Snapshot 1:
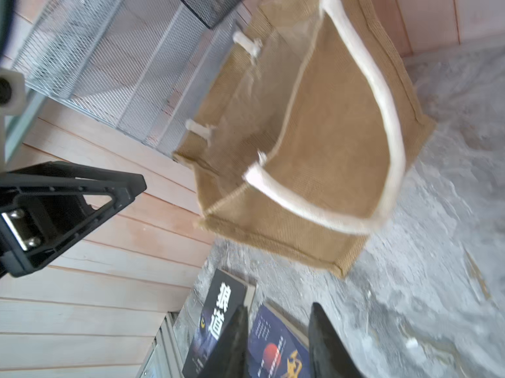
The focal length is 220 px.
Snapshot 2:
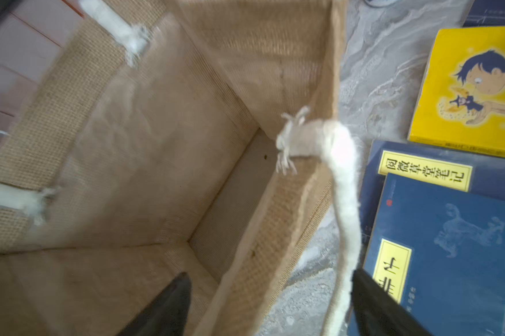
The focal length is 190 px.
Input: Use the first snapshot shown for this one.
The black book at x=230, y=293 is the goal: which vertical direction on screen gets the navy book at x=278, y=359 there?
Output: Up.
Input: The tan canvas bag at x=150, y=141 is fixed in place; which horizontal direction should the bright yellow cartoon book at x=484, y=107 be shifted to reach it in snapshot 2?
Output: Left.
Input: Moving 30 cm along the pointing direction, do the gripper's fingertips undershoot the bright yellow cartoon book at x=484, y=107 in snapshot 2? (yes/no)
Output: No.
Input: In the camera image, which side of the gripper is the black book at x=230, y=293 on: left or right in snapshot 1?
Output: Left.
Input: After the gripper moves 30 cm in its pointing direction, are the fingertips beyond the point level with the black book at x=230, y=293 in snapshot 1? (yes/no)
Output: Yes.
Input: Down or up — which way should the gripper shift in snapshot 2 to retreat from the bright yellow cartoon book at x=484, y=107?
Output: Down.
